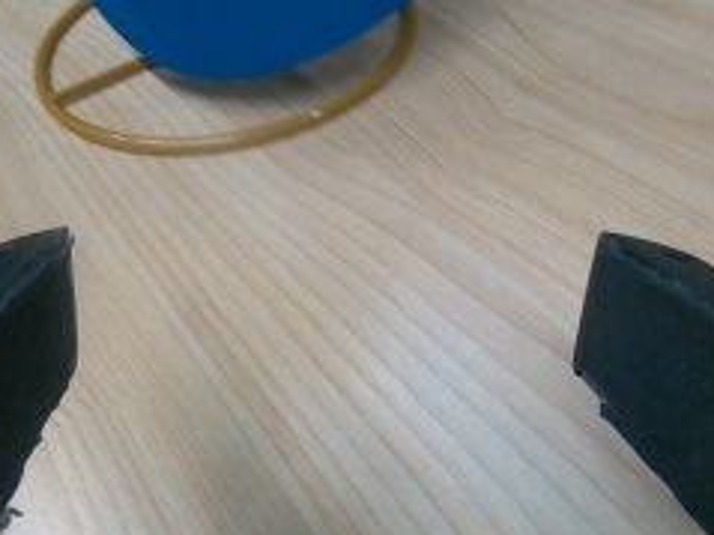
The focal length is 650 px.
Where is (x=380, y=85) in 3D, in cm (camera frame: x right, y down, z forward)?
(0.8, -6.5, 23.3)

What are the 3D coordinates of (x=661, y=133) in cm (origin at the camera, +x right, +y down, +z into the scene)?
(9.2, -4.2, 21.2)

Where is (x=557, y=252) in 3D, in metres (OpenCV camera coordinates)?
(0.052, -0.004, 0.182)

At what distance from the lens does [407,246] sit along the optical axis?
0.18 m

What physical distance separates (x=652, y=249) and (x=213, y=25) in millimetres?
160

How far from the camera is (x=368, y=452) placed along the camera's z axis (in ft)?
0.48

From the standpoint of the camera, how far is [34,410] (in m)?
0.08

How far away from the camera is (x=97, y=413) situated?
151mm

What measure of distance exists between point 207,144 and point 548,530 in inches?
5.82

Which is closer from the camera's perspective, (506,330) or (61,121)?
(506,330)

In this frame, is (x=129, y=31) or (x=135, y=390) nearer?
(x=135, y=390)

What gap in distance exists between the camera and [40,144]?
221 mm

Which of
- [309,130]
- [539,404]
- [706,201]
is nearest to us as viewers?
[539,404]

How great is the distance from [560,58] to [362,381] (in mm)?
149

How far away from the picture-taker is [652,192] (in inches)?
7.70

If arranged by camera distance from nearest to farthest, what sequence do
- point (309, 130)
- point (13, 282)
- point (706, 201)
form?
point (13, 282)
point (706, 201)
point (309, 130)

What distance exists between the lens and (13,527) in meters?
0.13

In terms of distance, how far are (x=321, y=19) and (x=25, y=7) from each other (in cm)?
17.9

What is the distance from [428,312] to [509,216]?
0.135ft

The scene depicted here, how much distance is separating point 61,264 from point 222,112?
155mm

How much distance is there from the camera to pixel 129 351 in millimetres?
163

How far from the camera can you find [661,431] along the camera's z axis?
0.09 meters
